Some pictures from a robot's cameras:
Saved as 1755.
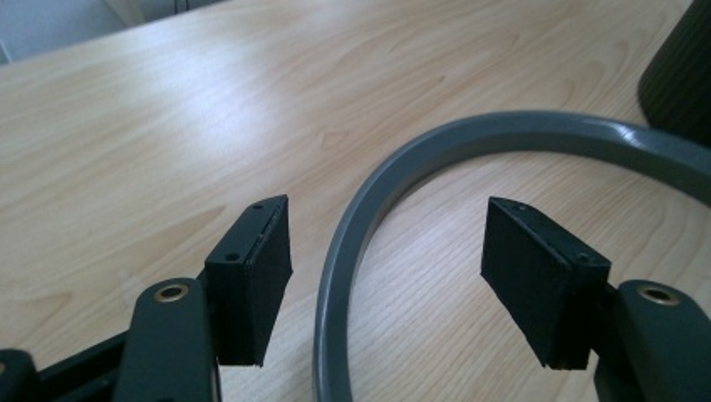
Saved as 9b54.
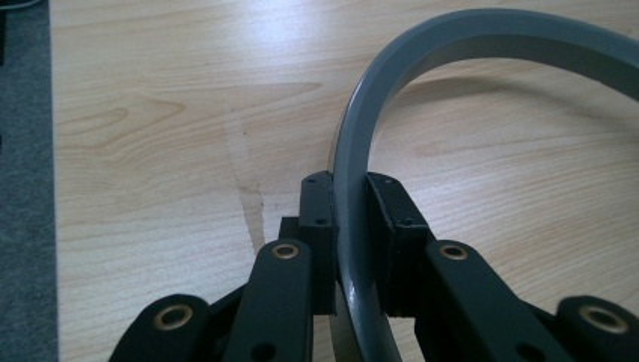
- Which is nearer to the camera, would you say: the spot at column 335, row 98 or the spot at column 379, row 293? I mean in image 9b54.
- the spot at column 379, row 293
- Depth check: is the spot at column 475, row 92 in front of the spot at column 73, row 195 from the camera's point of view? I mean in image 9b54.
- no
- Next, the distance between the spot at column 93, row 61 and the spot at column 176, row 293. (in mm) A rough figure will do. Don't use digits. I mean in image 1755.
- two hundred sixty-two millimetres
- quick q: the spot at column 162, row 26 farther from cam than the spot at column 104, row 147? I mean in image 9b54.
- yes
